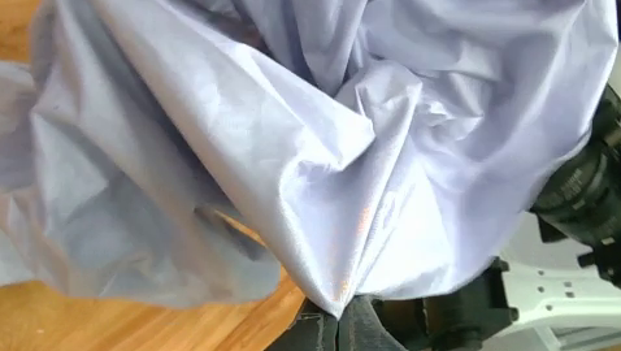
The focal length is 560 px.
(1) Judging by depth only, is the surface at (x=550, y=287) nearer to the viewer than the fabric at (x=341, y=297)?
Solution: Nope.
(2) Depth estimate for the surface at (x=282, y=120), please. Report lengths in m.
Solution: 0.140 m.
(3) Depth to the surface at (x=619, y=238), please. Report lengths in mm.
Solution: 339 mm.
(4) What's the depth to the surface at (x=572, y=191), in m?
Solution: 0.300 m.
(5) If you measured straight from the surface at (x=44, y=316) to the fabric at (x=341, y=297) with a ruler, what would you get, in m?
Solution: 0.341 m.
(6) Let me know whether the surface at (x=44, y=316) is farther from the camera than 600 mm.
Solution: Nope.
